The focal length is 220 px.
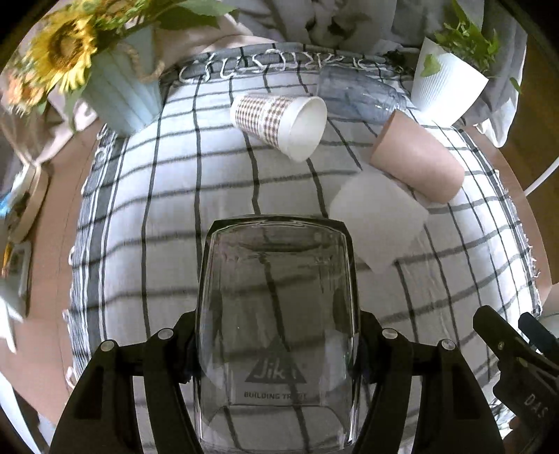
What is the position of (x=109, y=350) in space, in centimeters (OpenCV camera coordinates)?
(-6.6, 4.5, 5.7)

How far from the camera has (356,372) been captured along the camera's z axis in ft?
0.220

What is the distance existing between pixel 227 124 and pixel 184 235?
0.162m

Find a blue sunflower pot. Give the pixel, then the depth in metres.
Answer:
[122,94], 0.183 metres

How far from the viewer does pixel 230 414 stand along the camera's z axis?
0.428ft

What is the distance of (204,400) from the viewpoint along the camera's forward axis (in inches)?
2.42

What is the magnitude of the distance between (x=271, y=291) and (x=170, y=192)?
18.8 cm

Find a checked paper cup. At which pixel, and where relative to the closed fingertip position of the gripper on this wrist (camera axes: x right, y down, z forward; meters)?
[280,122], offset (0.003, -0.140, 0.048)

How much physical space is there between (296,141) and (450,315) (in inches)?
9.62

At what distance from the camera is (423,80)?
239 millimetres

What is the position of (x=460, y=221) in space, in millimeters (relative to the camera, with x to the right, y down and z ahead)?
(237, -20, 201)

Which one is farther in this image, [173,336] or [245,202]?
[245,202]

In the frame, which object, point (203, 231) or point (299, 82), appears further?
point (299, 82)

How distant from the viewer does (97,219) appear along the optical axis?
19.6 centimetres

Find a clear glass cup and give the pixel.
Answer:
[278,314]

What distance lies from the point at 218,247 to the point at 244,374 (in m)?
0.049

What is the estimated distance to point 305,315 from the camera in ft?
0.240

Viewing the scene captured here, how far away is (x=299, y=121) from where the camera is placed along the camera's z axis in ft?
0.598

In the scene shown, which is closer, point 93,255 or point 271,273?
point 271,273

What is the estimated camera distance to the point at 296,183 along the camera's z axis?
213 mm
